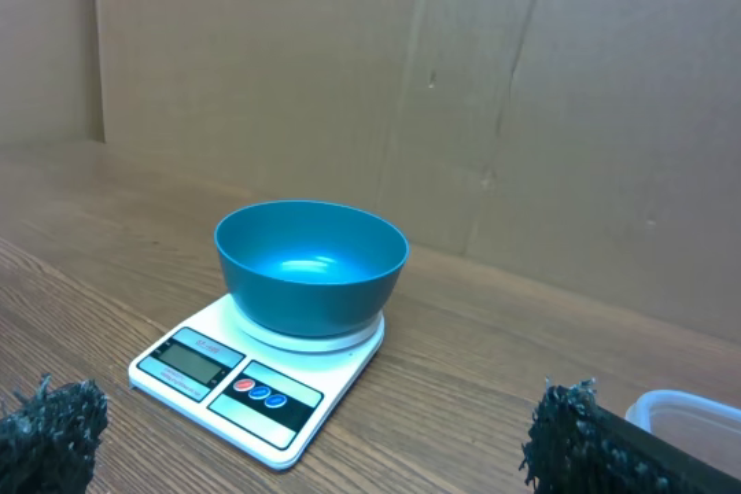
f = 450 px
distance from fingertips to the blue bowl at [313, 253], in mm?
approximately 372 mm
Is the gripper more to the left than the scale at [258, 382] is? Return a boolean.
false
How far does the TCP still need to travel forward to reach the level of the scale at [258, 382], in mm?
approximately 191 mm
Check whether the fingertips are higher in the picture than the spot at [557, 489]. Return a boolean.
true
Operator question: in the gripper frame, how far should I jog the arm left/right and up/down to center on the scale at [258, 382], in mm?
left: 50 mm / down: 163 mm
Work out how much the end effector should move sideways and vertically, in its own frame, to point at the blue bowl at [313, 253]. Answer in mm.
left: 12 mm / down: 130 mm
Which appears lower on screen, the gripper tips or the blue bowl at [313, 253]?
the gripper tips
